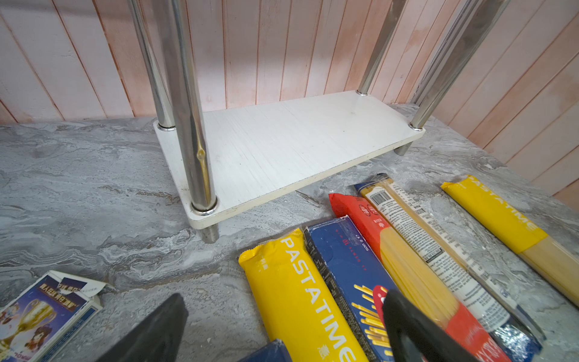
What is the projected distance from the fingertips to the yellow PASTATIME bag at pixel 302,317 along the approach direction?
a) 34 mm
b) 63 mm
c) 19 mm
b) 63 mm
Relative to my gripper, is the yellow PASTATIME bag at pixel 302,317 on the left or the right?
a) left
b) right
b) right
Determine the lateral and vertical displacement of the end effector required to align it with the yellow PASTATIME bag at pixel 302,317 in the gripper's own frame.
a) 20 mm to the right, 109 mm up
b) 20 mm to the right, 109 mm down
b) 20 mm to the right, 109 mm down
